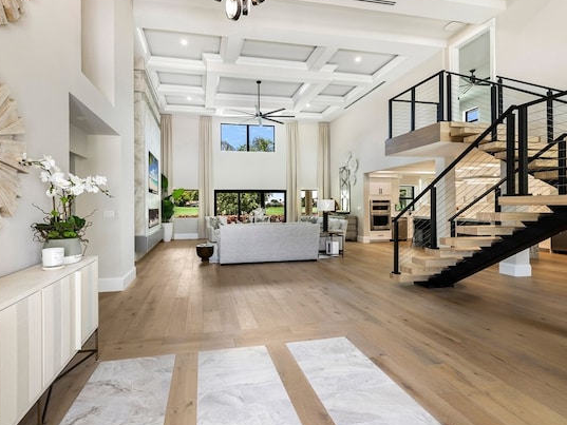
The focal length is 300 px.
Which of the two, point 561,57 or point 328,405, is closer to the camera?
point 328,405

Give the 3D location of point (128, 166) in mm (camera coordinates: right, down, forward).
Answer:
(-2472, -739, 4547)

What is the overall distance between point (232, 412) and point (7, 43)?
109 inches

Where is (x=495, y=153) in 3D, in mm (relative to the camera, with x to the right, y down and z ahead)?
(3344, -942, 4961)

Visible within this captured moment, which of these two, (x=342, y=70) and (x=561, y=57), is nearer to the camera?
(x=561, y=57)

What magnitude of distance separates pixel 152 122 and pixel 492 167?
31.9 ft

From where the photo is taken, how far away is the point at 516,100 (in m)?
5.78

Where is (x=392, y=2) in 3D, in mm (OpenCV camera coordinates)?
(1898, -3709, 5349)

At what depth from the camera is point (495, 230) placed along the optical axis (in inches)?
157

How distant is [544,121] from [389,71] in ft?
12.4

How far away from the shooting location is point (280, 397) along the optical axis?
201cm

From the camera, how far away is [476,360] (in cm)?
258

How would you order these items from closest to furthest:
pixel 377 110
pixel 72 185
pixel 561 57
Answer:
pixel 72 185, pixel 561 57, pixel 377 110

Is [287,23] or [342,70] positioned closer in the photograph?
[287,23]

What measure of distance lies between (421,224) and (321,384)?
8.10 meters

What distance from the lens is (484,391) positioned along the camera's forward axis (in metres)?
2.14

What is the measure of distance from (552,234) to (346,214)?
7.13 m

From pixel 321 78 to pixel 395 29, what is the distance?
2.12 metres

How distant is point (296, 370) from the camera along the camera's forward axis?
2339mm

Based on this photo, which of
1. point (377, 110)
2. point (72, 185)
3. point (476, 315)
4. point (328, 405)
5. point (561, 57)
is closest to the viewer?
point (328, 405)

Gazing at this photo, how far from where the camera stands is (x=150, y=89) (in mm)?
7839

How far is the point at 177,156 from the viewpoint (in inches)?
431

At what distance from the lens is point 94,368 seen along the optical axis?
226cm
